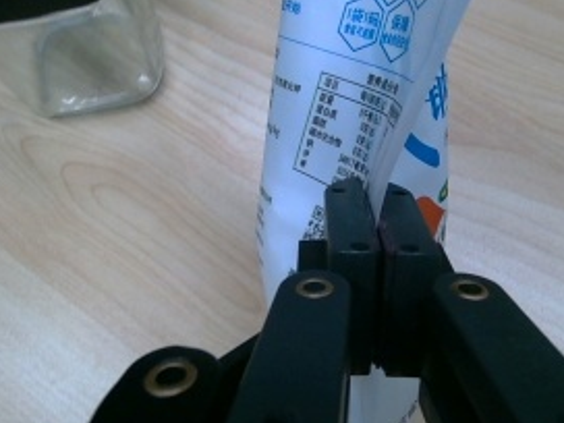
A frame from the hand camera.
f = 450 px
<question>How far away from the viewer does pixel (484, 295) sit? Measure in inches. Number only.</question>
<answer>2.7</answer>
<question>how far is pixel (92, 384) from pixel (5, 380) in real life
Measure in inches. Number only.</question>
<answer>1.4</answer>
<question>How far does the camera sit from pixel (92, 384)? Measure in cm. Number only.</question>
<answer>19.3</answer>
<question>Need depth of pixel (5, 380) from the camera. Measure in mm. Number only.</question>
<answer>198</answer>
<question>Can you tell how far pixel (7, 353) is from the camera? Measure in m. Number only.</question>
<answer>0.203</answer>
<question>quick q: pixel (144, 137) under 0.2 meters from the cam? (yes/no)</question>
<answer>no</answer>
